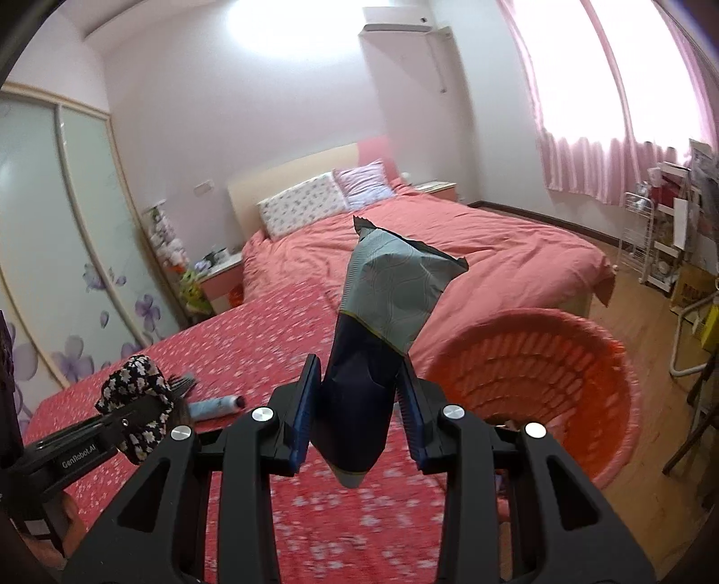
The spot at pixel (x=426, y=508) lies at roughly 0.16 m from the camera.
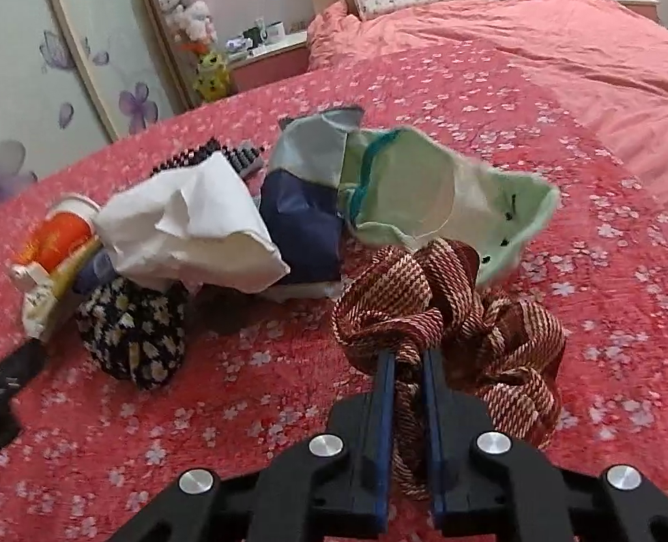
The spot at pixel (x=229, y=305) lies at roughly 0.22 m from the camera.
